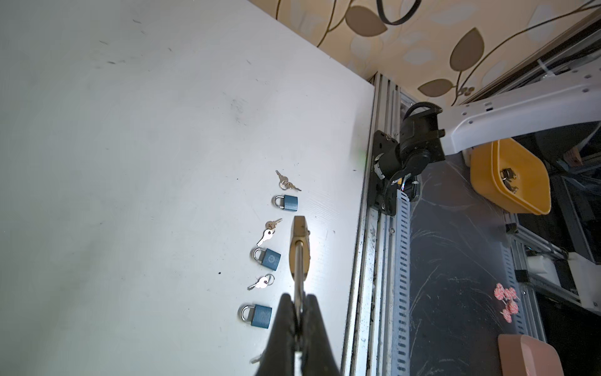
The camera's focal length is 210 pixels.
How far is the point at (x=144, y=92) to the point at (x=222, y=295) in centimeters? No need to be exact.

Approx. 32 cm

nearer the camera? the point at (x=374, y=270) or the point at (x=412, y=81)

The point at (x=374, y=270)

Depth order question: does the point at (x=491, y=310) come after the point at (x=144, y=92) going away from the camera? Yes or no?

Yes

